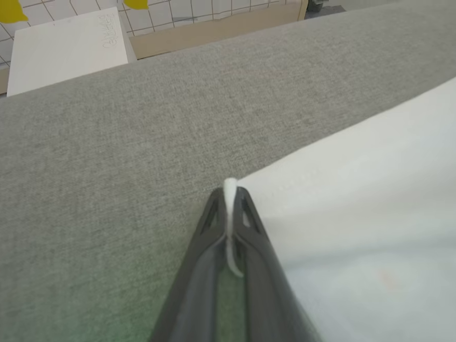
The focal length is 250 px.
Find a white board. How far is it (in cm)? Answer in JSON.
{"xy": [65, 46], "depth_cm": 46.0}
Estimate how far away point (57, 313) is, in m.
0.077
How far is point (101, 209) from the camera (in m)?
0.092
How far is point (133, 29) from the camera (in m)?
0.576
